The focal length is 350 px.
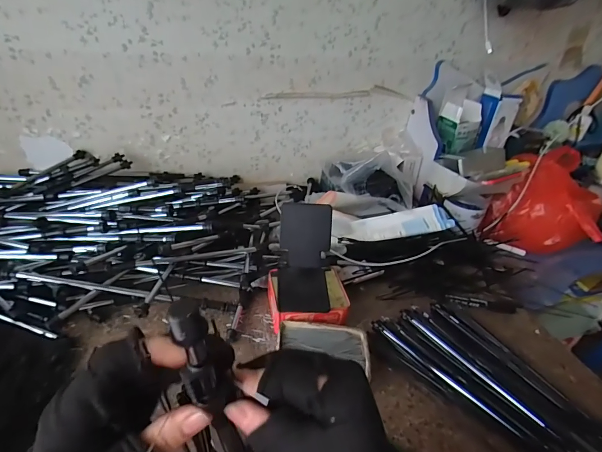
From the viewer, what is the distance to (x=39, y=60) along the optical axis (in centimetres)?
60.5

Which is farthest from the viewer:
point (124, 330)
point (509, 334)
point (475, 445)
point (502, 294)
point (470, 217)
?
point (470, 217)

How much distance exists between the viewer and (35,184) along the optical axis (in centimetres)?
65.1

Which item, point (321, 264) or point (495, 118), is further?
point (495, 118)

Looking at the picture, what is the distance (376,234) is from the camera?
2.374 ft

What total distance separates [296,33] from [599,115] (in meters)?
0.90

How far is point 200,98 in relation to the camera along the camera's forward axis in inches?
28.33

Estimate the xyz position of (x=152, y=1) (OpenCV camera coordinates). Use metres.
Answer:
(-0.258, -0.388, 0.608)

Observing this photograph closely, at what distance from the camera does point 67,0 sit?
1.872 ft

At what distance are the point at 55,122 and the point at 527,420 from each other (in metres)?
0.91

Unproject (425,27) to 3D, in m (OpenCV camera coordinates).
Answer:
(0.275, -0.438, 0.788)

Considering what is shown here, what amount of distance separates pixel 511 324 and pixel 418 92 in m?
0.56

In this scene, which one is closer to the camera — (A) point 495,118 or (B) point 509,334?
(B) point 509,334

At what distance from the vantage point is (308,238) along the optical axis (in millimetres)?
538

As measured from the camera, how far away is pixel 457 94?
870 millimetres

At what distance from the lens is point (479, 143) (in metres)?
0.91

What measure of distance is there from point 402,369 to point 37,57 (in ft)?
2.58

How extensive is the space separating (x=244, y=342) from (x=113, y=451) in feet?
1.20

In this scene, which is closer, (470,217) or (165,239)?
(165,239)

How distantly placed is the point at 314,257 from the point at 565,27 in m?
0.90

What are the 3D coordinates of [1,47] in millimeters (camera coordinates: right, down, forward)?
(-498, -296, 578)

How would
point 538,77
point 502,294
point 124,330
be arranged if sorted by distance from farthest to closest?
point 538,77 → point 502,294 → point 124,330

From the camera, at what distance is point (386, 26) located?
76.0 cm
